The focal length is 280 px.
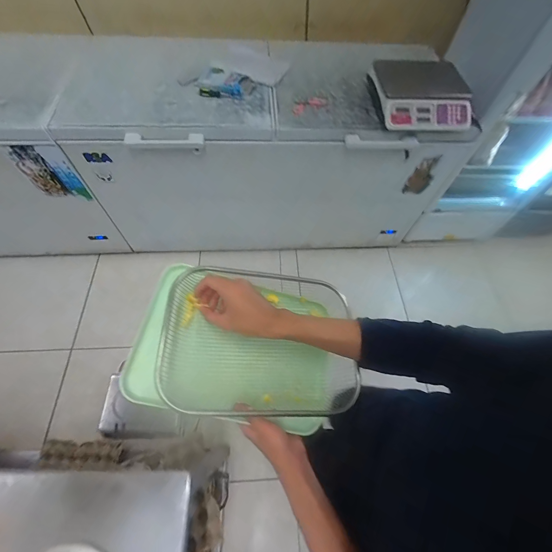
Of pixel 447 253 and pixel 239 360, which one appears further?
pixel 447 253

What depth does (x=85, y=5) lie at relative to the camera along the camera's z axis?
1.484m

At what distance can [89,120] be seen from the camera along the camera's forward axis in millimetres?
1079

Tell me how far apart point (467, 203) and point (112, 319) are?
2.211 meters

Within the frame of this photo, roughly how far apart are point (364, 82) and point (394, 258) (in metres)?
1.065

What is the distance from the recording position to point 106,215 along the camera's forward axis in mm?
1455

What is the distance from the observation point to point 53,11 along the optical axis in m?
1.442

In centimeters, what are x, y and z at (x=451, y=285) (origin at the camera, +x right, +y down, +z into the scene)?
(123.7, 7.0, 199.9)

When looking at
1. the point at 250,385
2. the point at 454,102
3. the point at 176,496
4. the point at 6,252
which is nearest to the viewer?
the point at 250,385

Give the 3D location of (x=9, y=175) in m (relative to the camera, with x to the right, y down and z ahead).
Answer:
(-1.118, -0.423, 1.191)

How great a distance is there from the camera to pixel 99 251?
169.4 cm

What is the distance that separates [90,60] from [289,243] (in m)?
1.301

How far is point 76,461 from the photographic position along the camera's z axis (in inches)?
43.55

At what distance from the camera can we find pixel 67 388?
138.5 centimetres

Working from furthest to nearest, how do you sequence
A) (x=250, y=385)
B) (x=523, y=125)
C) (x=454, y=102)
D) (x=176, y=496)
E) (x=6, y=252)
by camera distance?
(x=6, y=252), (x=523, y=125), (x=454, y=102), (x=176, y=496), (x=250, y=385)

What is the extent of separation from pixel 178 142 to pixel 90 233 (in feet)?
2.828

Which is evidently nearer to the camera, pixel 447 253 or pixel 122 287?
pixel 122 287

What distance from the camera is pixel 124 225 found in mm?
1531

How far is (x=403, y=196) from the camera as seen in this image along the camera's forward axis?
1525 millimetres

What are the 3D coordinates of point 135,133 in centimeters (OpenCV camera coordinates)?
(-52.8, -53.8, 106.8)

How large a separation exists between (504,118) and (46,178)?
2062mm

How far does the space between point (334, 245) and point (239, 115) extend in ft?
3.475

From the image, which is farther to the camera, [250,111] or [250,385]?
[250,111]
